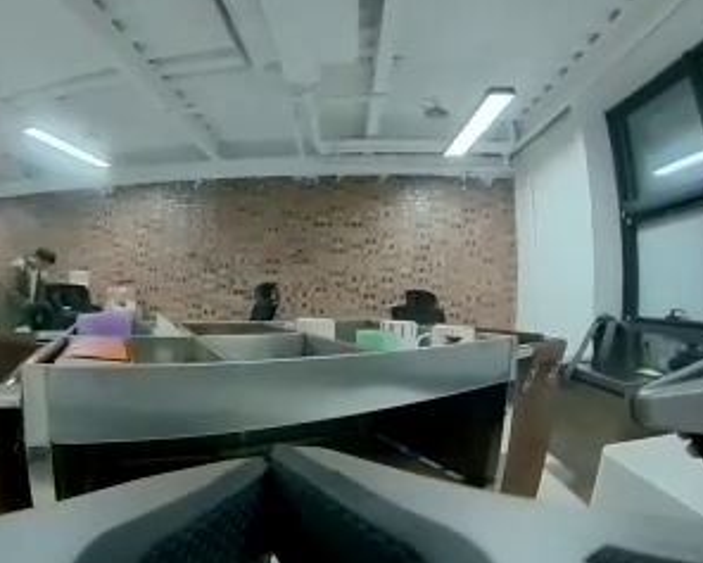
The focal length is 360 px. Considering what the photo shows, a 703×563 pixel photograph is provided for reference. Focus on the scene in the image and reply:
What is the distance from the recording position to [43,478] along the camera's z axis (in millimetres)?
248

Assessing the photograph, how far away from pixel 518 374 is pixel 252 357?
1.747 ft

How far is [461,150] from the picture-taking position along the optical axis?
3.554 meters

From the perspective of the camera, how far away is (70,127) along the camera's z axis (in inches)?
117.45

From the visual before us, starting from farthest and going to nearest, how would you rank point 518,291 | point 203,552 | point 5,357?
point 518,291 > point 5,357 > point 203,552

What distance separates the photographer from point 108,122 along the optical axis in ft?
9.996

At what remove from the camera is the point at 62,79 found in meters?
2.187

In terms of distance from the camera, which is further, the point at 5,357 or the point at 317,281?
the point at 317,281

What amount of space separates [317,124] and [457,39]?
1397mm

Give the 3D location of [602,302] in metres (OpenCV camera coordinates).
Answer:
(2.115, 0.177, 2.851)

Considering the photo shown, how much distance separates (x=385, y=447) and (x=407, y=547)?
905mm

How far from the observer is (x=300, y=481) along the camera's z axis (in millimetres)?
84

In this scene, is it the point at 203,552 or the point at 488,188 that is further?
the point at 488,188

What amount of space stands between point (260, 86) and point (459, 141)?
186.1 centimetres

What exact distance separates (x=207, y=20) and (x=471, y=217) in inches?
134.83

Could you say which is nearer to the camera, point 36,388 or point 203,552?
point 203,552

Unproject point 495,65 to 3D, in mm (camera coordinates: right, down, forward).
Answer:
(1201, -1694, 2622)

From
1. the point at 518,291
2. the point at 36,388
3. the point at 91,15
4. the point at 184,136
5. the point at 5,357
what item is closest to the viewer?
the point at 36,388

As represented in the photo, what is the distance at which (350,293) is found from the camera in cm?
415.0

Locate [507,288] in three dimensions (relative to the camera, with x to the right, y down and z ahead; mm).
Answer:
(1845, 84, 4253)

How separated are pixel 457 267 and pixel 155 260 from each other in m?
3.641

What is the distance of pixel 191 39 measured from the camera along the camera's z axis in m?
2.081

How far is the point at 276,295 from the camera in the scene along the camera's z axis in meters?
3.009
